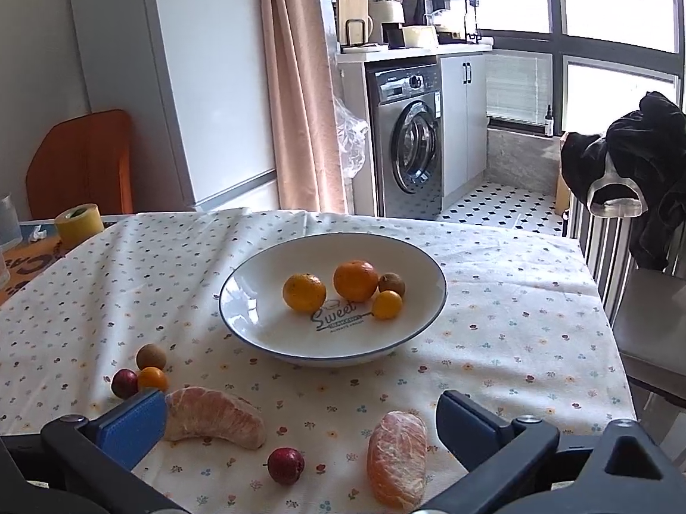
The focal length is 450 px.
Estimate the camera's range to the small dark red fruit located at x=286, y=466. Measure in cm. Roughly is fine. 27
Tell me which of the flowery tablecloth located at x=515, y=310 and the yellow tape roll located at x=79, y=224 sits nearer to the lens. flowery tablecloth
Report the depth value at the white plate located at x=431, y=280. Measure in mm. 402
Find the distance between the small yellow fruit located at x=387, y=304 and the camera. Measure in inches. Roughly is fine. 16
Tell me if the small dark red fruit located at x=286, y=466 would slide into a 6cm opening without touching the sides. yes
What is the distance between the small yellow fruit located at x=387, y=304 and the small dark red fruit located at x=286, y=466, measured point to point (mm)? 185
